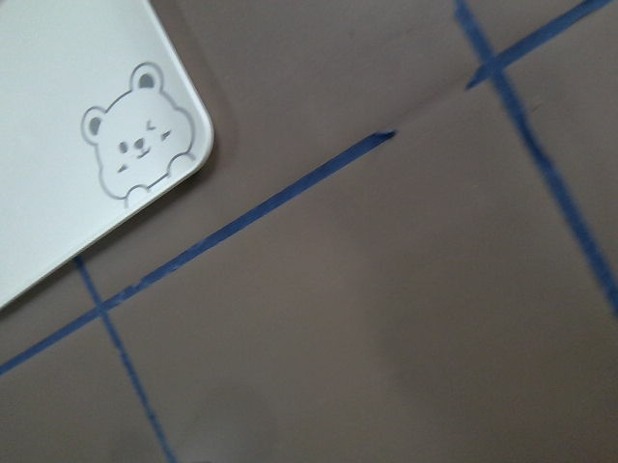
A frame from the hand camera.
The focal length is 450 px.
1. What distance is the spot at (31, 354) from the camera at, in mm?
473
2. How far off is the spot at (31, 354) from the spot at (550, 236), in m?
0.505
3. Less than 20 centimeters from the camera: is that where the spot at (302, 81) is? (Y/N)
N
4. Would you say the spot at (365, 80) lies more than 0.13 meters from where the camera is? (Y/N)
Y
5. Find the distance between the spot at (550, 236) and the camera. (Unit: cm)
29.5
